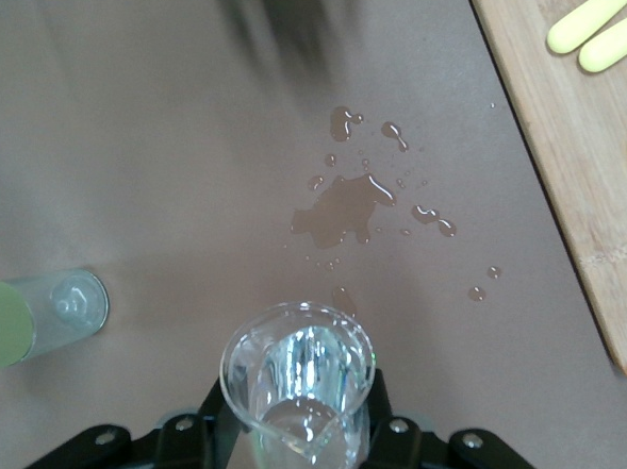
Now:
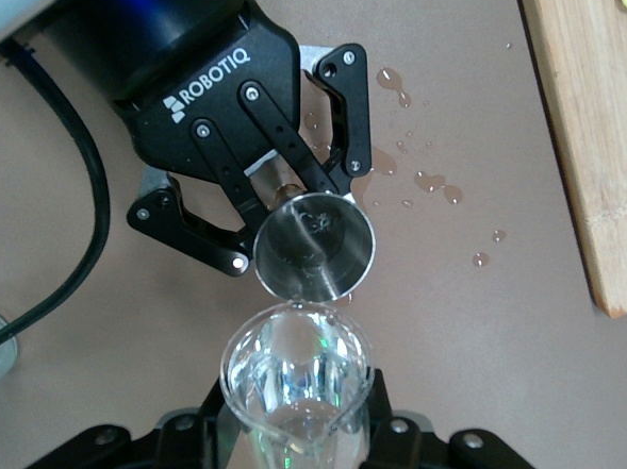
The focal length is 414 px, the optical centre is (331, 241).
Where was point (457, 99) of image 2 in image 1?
[448, 146]
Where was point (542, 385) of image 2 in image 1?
[559, 454]
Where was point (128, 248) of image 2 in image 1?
[191, 246]
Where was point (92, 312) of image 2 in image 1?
[159, 294]
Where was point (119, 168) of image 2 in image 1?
[196, 186]
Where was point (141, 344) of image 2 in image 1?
[186, 327]
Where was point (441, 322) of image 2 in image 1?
[438, 354]
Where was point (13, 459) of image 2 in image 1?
[83, 411]
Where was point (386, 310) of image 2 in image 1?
[385, 331]
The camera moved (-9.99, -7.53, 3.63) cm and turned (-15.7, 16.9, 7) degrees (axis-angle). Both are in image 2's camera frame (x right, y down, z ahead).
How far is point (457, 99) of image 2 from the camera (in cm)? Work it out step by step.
In image 1: (448, 146)
Lens distortion: small
With the camera's turn undone = (448, 146) rotated by (15.7, -16.9, -7) degrees = (308, 13)
Parallax in x = 308 - 457 = -149 px
Pixels from centre = 308 - 331 = -23 px
Depth = (focal length × move right - pixels from centre × move ahead) / parallax = (414 × (-9.99) - (-23) × 3.63) / (-149) = (-4135.86 - (-83.49)) / (-149) = -4052.37 / (-149) = 27.2 cm
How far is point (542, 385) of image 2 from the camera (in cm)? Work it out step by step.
In image 1: (559, 454)
Lens distortion: small
With the camera's turn undone = (559, 454) rotated by (15.7, -16.9, -7) degrees = (420, 294)
Parallax in x = 420 - 542 = -122 px
Pixels from centre = 420 - 331 = 89 px
Depth = (focal length × move right - pixels from centre × move ahead) / parallax = (414 × (-9.99) - 89 × 3.63) / (-122) = (-4135.86 - 323.07) / (-122) = -4458.93 / (-122) = 36.5 cm
